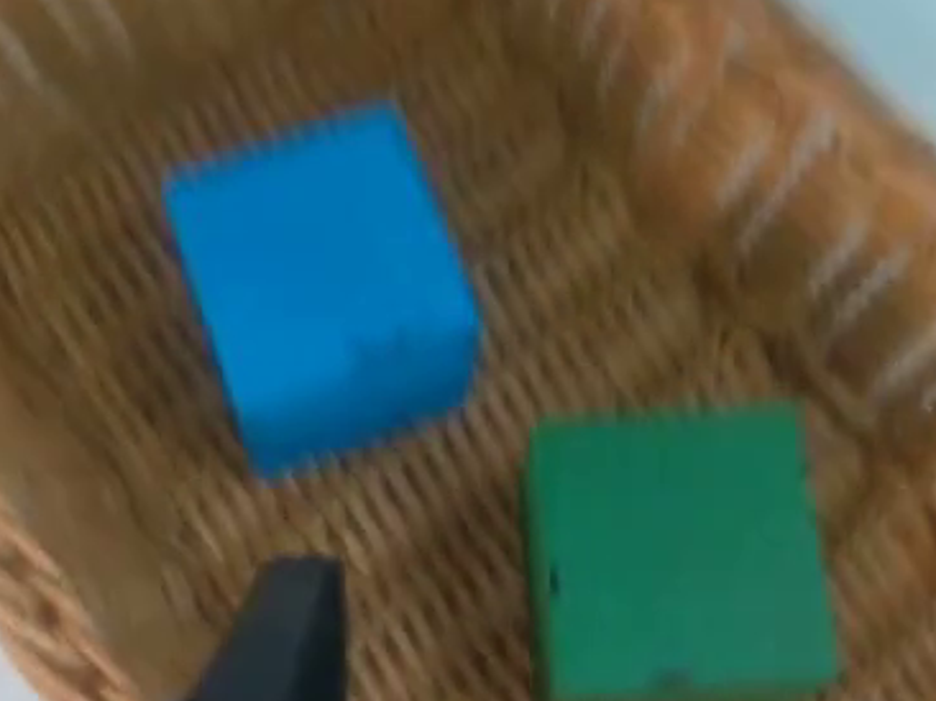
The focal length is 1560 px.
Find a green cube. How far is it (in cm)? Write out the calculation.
Position in the image: (681, 599)
Opposite edges: (529, 575), (823, 555)
Span in pixels = sqrt((823 - 529)^2 + (575 - 555)^2) = 295 px
Actual span: about 5.3 cm
Distance from the camera = focal length * actual span / span in pixels = 1560 * 5.3 / 295 = 28.0 cm
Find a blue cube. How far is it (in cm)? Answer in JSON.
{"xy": [323, 267], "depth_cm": 30.5}
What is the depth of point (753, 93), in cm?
32.9
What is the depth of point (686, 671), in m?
0.277
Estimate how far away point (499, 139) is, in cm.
37.3
